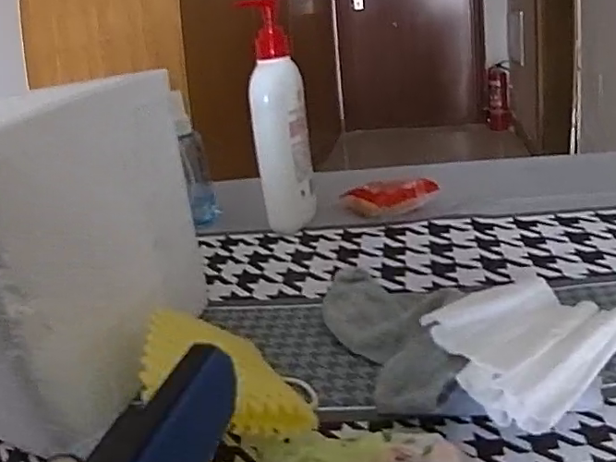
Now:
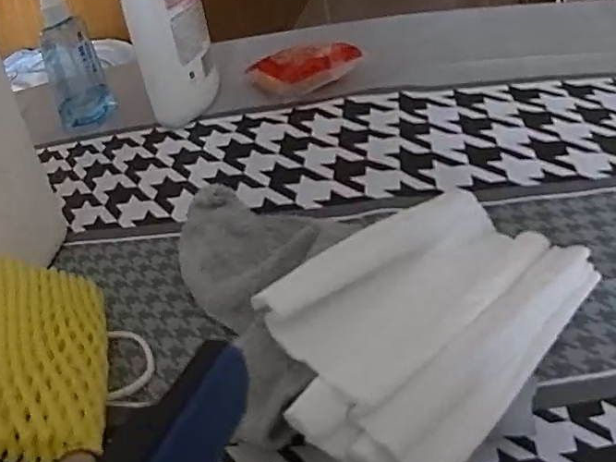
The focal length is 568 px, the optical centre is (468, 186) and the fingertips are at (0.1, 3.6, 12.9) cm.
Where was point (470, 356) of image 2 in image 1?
[561, 358]
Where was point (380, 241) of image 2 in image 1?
[494, 298]
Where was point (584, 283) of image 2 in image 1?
out of view
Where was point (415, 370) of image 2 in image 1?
[530, 361]
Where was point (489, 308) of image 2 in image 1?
[569, 335]
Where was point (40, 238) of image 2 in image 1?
[191, 298]
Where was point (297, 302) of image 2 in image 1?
[453, 323]
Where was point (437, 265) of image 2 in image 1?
[529, 314]
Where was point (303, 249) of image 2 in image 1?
[432, 306]
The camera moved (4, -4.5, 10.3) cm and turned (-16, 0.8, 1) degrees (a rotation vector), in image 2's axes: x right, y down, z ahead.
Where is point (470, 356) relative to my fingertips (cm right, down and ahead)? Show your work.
Match in image 1: (561, 358)
Lens distortion: small
Without the rotation = (561, 358) rotated by (16, -0.8, -1) degrees = (551, 193)
Parallax in y = 193 - 356 = -163 px
Pixels from centre = 193 - 186 = 7 px
Depth = (focal length * move down - pixels from centre * move ahead) / parallax = (568 * (-4.5) - 7 * 10.3) / (-163) = (-2556 - 72.1) / (-163) = -2628.1 / (-163) = 16.1 cm
Right of the camera: about 0.0 cm
Down from the camera: about 5.0 cm
From the fingertips = (right, down, depth) - fingertips = (0.0, 5.0, 16.1) - (0.1, 3.6, 12.9) = (-0.1, 1.4, 3.2) cm
Would closing now pinch that exact spot? no
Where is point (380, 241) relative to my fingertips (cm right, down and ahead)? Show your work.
Match in image 1: (494, 298)
Lens distortion: small
Without the rotation = (494, 298) rotated by (16, -0.8, -1) degrees = (486, 137)
Parallax in x = 486 - 380 = 106 px
Pixels from centre = 486 - 468 = 18 px
Depth = (focal length * move right - pixels from centre * move ahead) / parallax = (568 * 4 - 18 * 10.3) / 106 = (2272 - 185.4) / 106 = 2086.6 / 106 = 19.7 cm
Right of the camera = (x - centre x) * depth / focal length = (380 - 468) * 19.7 / 568 = -3.1 cm
Down from the camera = (y - centre y) * depth / focal length = (241 - 186) * 19.7 / 568 = 1.9 cm
From the fingertips = (right, down, depth) - fingertips = (-3.1, 1.9, 19.7) - (0.1, 3.6, 12.9) = (-3.2, -1.7, 6.8) cm
Would closing now pinch that exact spot? no
